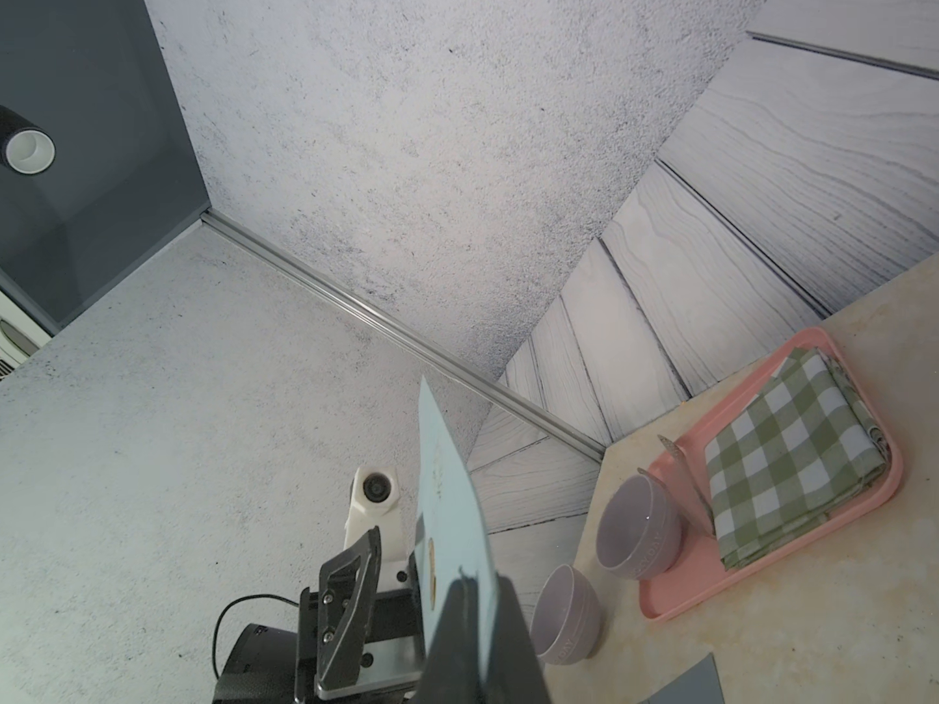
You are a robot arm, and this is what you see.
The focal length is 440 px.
depth of the pink tray (cm): 44.1
width (the green checked cloth) (cm): 16.1
the pink tray at [698, 578] distance from the green checked cloth at [794, 456] (cm): 14.8
depth of the green checked cloth (cm): 39.8
